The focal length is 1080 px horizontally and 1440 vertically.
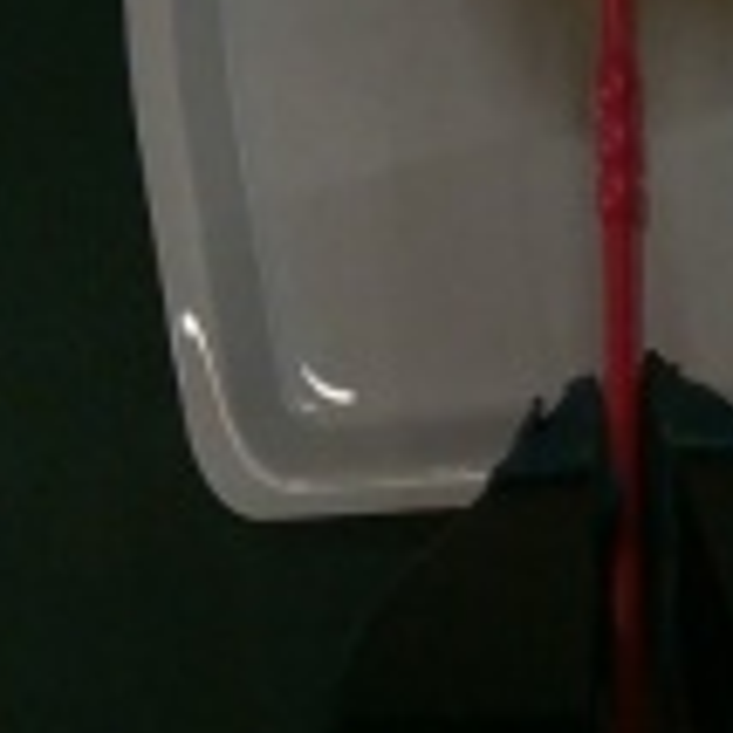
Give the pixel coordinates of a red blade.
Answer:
(613, 37)

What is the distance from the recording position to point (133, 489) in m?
0.26

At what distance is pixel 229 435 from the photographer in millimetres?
236

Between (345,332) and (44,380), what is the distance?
0.08m

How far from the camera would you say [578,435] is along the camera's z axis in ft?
0.37

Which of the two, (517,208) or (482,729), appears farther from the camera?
(517,208)

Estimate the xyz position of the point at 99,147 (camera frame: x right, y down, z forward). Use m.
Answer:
(-0.060, -0.038, 0.261)

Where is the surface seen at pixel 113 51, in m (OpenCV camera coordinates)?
(-0.057, -0.054, 0.258)

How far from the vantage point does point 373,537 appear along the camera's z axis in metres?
0.23

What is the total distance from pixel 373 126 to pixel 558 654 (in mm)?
152

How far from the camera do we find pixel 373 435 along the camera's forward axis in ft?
0.74

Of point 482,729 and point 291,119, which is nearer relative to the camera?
point 482,729

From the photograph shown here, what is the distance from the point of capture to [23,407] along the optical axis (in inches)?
10.89

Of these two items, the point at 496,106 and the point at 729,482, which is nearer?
the point at 729,482

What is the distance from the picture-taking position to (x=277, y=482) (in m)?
0.23

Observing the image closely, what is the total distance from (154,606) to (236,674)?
0.079 ft

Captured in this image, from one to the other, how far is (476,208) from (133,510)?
0.330 ft

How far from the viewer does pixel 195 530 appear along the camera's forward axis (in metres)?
0.25
